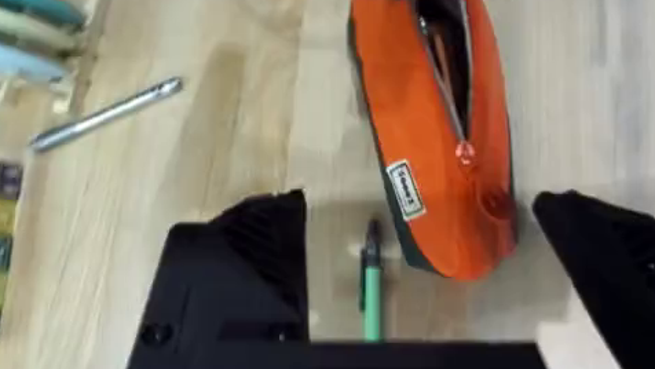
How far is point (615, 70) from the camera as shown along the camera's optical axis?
14.22 inches

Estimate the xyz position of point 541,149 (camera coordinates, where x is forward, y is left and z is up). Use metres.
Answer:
(0.360, -0.151, 0.025)

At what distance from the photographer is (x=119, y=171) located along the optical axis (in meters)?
0.41

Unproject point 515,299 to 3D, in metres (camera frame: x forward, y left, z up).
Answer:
(0.346, -0.126, -0.077)

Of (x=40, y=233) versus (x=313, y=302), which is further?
(x=40, y=233)

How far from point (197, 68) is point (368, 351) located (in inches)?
13.74

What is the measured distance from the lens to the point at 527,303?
1.129ft

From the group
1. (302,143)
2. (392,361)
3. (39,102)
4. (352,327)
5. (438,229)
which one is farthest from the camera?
(39,102)

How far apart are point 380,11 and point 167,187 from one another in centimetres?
21.5

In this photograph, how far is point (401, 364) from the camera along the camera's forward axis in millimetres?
113

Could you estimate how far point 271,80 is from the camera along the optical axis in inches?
15.82

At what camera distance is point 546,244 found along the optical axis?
34.8 centimetres

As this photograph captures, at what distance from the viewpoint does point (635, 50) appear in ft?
1.19

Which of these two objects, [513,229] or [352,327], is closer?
[513,229]

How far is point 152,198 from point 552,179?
302mm

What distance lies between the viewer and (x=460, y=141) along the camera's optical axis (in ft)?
0.89

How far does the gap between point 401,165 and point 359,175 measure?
60mm
